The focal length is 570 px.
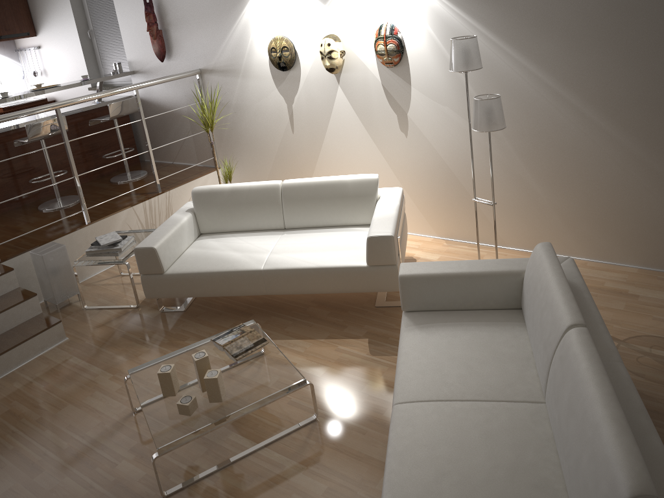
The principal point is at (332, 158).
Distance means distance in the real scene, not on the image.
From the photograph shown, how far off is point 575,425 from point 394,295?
214 centimetres

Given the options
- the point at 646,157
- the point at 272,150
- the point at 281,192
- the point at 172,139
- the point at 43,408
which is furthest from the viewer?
the point at 172,139

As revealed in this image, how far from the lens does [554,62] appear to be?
147 inches

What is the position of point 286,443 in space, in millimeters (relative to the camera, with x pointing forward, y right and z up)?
(2717, -219, -1367)

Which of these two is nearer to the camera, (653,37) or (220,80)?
(653,37)

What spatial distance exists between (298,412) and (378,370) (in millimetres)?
503

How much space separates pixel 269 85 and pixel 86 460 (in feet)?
10.9

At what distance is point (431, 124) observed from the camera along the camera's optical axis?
4390 mm

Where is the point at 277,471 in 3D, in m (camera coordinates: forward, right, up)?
(2.56, -0.25, -1.41)

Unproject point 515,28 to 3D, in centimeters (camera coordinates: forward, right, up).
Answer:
(381, 123, 87)

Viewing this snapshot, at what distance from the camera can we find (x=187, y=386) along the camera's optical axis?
284 cm

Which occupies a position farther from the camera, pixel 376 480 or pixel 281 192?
pixel 281 192

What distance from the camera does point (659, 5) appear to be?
3.30 m

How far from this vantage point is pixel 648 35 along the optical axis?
337 centimetres

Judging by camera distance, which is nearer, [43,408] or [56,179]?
[43,408]

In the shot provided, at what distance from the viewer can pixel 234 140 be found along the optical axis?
18.8 feet

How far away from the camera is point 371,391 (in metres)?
2.99

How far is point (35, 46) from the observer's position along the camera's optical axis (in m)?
7.41

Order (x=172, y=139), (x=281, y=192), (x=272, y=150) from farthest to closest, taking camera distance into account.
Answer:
(x=172, y=139)
(x=272, y=150)
(x=281, y=192)

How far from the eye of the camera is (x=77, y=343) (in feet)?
12.6

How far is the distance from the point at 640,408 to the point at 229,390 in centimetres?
179

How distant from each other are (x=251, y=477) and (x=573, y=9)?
3188 mm

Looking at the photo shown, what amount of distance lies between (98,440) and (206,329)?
100 cm
